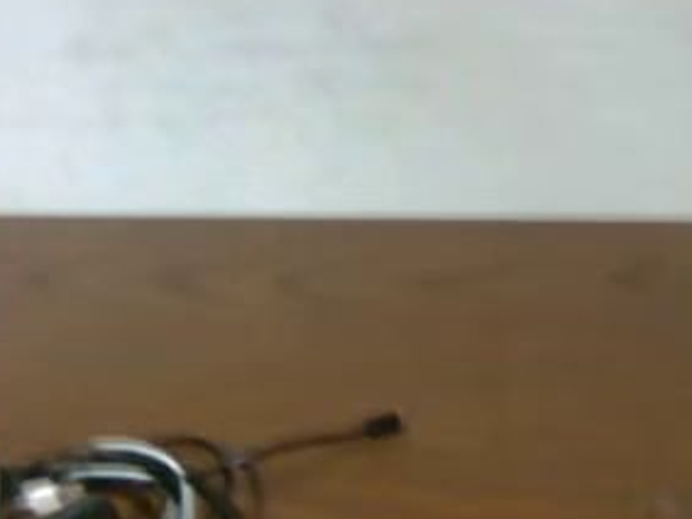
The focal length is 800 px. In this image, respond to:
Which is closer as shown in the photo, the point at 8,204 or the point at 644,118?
the point at 644,118

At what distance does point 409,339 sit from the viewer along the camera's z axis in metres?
0.51

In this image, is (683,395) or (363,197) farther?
(363,197)

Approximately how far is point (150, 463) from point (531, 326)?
23.5 centimetres

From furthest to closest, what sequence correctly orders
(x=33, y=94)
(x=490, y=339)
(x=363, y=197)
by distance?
(x=33, y=94), (x=363, y=197), (x=490, y=339)

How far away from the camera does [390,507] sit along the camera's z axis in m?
0.38

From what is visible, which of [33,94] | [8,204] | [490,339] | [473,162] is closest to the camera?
[490,339]

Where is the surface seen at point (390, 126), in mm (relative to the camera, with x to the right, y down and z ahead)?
(38, -104, 634)

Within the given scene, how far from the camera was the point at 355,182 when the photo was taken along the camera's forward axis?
667 mm

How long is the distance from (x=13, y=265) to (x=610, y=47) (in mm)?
493

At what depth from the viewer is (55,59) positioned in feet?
2.29

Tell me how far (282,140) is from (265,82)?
4.8cm

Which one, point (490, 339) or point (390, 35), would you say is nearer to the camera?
point (490, 339)

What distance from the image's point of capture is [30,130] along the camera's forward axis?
2.424 feet

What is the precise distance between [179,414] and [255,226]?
0.812 feet

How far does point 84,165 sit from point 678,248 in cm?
50.1

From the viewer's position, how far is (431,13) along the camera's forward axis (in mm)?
582

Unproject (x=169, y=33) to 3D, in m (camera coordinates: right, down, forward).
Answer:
(-0.129, -0.173, 0.656)

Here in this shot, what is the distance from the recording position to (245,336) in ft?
1.77

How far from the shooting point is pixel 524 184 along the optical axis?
622mm

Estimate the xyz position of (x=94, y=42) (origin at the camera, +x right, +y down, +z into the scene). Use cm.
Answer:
(-19.0, -16.9, 68.0)

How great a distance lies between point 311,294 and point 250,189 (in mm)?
158

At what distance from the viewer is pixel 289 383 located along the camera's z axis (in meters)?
0.49
